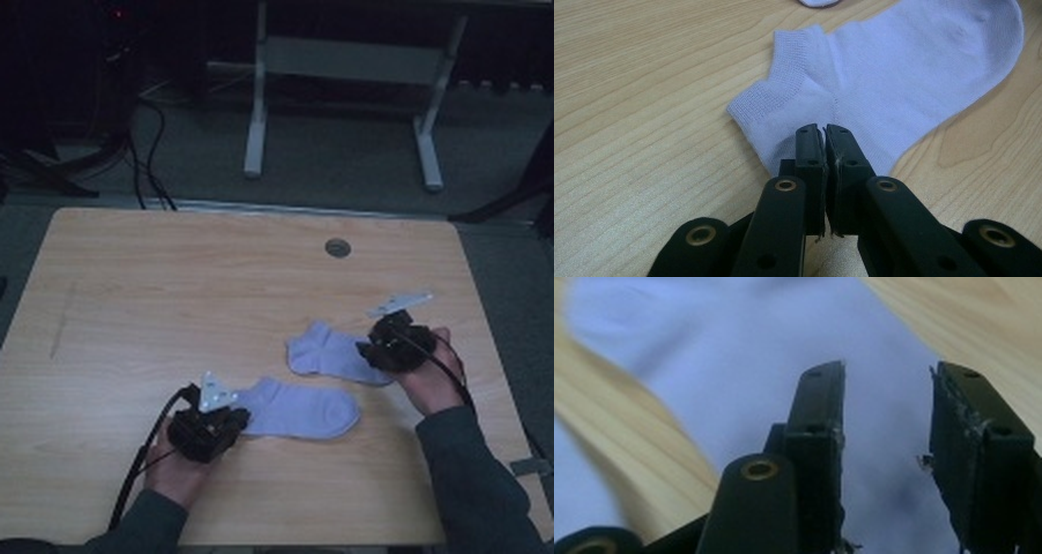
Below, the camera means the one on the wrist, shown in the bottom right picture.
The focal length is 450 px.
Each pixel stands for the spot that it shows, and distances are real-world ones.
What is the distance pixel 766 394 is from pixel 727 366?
0.056ft

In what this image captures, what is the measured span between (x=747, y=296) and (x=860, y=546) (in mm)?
95

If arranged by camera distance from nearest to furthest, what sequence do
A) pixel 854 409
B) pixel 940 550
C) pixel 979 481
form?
pixel 979 481
pixel 940 550
pixel 854 409

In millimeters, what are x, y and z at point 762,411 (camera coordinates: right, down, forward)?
(-11, -2, 152)

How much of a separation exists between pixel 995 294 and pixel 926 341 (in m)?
0.035

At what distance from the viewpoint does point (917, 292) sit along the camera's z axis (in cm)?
16.2

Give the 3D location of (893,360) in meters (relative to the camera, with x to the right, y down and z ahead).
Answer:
(0.034, -0.020, 0.155)

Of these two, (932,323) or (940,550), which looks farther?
(932,323)

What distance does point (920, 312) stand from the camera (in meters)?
0.159

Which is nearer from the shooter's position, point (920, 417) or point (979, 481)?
point (979, 481)

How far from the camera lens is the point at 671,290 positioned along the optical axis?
16.4cm

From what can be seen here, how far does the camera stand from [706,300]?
162mm

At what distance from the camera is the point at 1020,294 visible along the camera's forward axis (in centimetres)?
16.1

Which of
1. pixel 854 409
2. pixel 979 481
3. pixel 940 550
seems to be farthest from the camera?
pixel 854 409

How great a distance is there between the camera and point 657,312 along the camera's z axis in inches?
6.35

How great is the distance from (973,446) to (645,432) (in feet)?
0.361

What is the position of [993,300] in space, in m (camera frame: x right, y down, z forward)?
(0.075, -0.044, 0.160)

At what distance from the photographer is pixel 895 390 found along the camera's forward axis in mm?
152

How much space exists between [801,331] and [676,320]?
0.145ft

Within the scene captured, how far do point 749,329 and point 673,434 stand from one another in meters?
0.044

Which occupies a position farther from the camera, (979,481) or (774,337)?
(774,337)

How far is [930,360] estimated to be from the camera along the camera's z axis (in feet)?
0.508

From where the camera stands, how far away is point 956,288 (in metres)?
0.162
